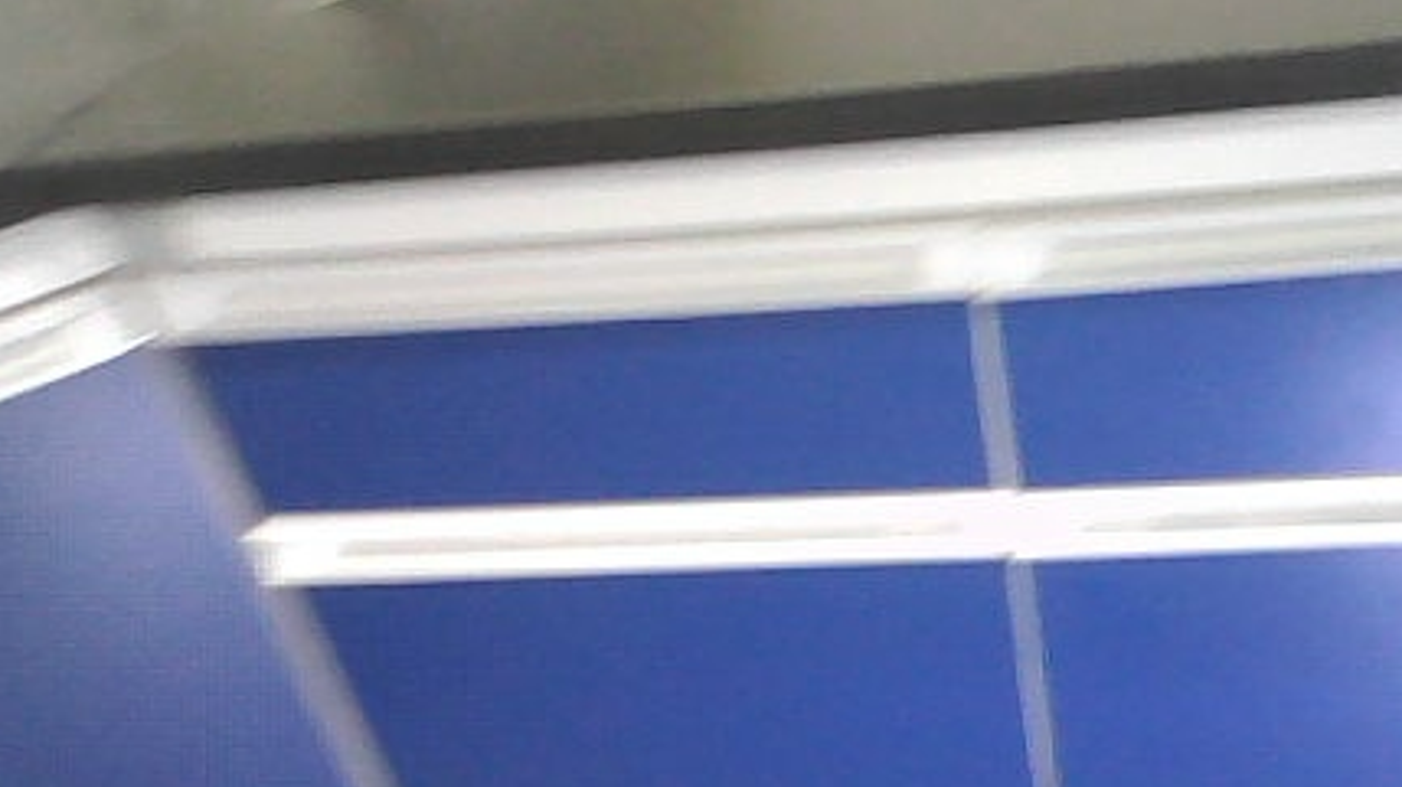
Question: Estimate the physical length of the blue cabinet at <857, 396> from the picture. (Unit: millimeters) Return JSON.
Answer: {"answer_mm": 368}

